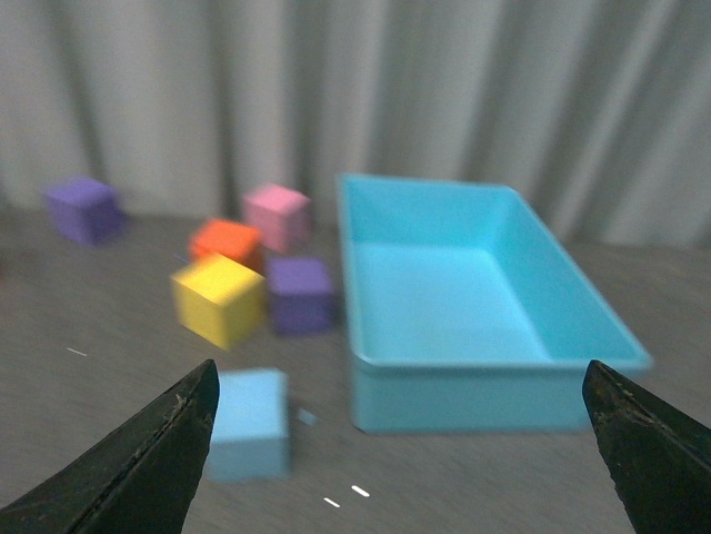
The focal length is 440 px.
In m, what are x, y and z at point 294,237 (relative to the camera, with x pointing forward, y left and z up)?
(0.621, 0.086, 0.049)

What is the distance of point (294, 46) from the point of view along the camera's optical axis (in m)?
0.547

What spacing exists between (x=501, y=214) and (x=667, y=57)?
0.292 m

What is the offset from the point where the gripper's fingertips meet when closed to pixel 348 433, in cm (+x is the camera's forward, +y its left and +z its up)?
(28.4, 1.5, -11.7)

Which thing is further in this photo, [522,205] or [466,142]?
[466,142]

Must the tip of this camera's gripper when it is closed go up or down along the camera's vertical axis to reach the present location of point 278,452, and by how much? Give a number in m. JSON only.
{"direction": "down", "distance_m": 0.111}

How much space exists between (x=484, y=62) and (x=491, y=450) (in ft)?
1.523

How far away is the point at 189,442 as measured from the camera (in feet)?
0.277

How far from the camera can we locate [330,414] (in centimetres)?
39.8

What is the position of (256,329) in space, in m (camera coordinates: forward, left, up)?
(0.474, 0.107, -0.061)

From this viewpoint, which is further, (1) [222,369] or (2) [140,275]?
(2) [140,275]

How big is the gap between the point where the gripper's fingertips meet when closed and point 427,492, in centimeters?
29.5

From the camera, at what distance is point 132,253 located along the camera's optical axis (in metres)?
0.561

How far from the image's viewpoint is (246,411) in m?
0.329

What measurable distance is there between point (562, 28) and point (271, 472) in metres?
0.613

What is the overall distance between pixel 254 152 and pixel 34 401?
1.348ft

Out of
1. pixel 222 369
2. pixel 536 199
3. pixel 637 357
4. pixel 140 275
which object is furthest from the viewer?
pixel 536 199

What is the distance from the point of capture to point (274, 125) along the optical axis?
1.977ft

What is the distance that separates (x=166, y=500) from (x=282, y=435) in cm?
25.2

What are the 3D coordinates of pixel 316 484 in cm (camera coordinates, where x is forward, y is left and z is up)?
(34.6, 3.1, -16.6)

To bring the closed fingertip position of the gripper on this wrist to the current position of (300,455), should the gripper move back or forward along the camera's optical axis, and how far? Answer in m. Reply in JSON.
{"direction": "forward", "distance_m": 0.264}

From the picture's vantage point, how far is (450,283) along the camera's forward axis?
0.580 metres

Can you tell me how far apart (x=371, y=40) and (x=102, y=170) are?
0.422m

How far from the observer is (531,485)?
361 mm

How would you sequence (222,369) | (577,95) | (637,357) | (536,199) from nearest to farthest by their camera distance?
(637,357) < (222,369) < (577,95) < (536,199)

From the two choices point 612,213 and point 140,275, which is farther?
point 612,213

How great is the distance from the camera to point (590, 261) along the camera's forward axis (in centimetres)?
66.8
